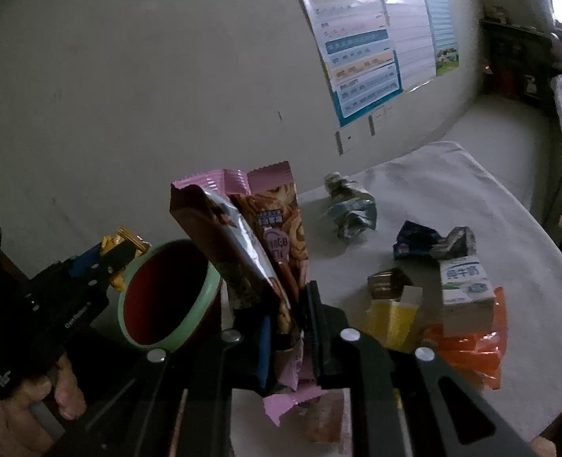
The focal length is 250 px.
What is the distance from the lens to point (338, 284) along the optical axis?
324mm

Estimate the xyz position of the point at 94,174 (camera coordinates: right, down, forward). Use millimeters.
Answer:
(-422, -120, 426)

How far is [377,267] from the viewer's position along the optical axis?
1.046ft

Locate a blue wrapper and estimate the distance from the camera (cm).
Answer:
(416,239), 30.1 cm

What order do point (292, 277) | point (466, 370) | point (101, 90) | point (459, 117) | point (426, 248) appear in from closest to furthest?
point (292, 277) < point (466, 370) < point (426, 248) < point (101, 90) < point (459, 117)

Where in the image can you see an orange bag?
(476, 355)

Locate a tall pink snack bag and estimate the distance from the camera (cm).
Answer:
[276,223], 11.0 cm

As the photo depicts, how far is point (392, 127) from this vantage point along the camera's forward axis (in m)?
0.883

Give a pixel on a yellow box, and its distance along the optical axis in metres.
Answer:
(392, 319), 0.201 metres

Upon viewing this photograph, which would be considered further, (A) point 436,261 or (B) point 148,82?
(B) point 148,82

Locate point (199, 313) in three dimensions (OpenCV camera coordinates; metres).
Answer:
(-0.118, 0.123, 0.328)

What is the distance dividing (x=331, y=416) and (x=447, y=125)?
5.152 ft

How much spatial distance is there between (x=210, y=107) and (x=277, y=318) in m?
0.546

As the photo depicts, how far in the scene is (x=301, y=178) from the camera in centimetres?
75.8

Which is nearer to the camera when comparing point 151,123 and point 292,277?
point 292,277

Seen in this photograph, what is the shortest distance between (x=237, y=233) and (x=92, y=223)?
578 millimetres

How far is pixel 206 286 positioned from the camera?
13.88 inches

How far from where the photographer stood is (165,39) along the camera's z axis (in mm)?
368

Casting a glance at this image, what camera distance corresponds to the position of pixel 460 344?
6.77 inches

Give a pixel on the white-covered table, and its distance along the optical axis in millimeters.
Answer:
[452, 175], 372 millimeters

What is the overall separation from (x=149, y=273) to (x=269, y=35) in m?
0.638

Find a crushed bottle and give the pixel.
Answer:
[350,211]

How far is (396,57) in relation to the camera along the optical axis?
715 mm
